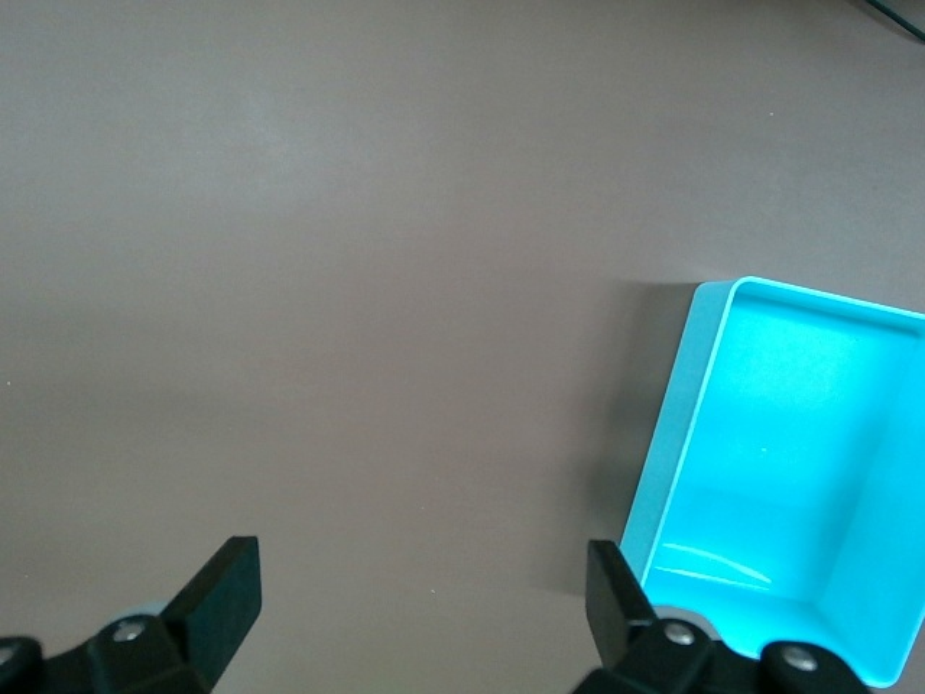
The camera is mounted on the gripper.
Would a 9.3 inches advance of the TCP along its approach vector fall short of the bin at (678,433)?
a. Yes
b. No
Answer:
a.
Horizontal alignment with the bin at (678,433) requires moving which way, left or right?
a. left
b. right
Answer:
b.
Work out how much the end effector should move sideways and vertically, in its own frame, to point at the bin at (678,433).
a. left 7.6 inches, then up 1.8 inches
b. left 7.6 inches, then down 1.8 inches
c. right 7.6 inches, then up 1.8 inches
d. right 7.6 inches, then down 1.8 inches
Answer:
d.
